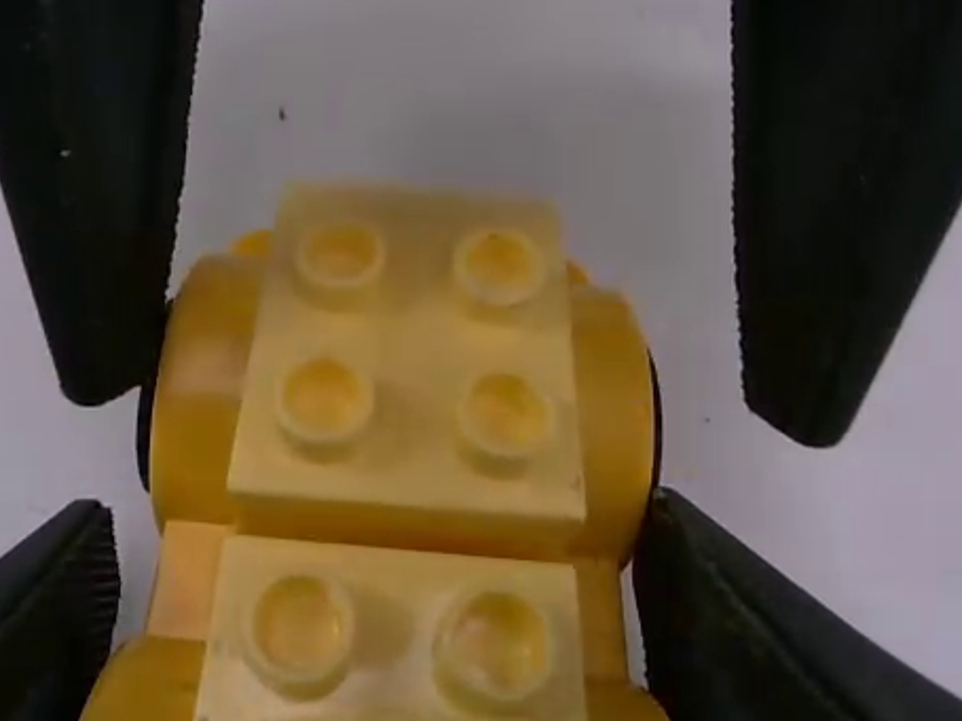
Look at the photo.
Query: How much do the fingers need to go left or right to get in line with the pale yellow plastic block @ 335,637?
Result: 0.1 inches to the left
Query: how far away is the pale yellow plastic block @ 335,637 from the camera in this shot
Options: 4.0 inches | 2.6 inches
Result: 2.6 inches
